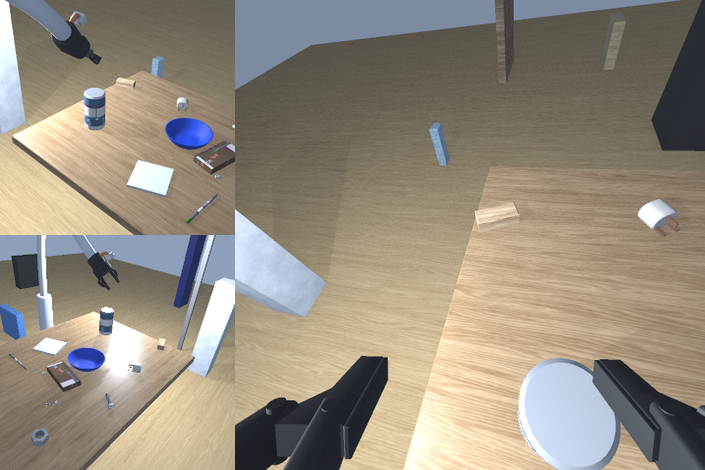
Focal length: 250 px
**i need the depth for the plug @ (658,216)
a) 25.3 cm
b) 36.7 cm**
b) 36.7 cm

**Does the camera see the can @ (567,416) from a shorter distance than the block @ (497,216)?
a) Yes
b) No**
a) Yes

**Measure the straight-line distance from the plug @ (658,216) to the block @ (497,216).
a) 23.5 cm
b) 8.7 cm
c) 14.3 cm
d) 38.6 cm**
a) 23.5 cm

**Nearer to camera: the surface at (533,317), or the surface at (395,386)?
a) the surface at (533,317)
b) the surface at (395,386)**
a) the surface at (533,317)

